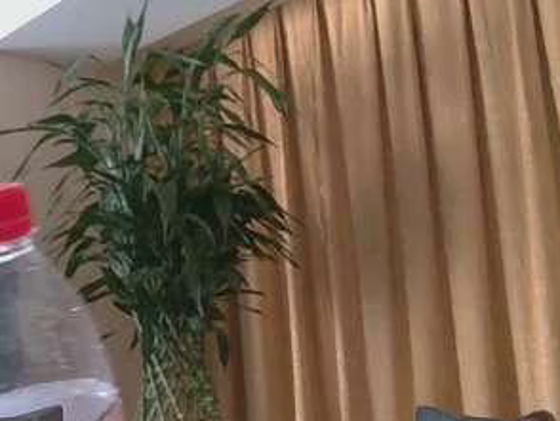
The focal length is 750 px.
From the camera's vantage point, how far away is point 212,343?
2322 millimetres

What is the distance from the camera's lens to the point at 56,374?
249mm

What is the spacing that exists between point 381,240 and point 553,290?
584 millimetres

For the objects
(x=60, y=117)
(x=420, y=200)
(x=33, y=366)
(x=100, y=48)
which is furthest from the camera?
(x=100, y=48)

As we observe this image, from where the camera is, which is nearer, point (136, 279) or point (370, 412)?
point (136, 279)

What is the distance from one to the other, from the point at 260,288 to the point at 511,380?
98.5cm

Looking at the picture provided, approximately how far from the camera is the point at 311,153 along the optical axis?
278.1cm

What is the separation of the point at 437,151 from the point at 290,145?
594 mm

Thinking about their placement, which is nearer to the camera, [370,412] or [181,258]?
[181,258]

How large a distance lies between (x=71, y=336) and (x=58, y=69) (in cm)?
294.7

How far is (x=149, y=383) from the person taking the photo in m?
2.169

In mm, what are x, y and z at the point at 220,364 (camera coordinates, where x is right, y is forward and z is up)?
(-188, 2290, -480)

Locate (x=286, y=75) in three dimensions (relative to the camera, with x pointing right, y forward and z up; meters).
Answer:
(0.019, 2.884, 0.512)

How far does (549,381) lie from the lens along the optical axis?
85.73 inches

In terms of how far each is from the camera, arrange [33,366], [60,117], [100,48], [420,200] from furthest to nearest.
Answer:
1. [100,48]
2. [420,200]
3. [60,117]
4. [33,366]

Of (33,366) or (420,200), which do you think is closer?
(33,366)

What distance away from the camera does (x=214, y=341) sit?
2.323 m

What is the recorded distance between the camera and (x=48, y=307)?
254 millimetres

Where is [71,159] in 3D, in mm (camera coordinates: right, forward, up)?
(-651, 2285, 160)

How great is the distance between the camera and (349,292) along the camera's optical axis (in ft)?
8.637

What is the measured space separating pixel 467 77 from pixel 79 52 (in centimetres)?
150.1

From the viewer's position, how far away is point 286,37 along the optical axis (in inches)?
114.20

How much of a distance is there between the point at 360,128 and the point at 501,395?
3.264 ft
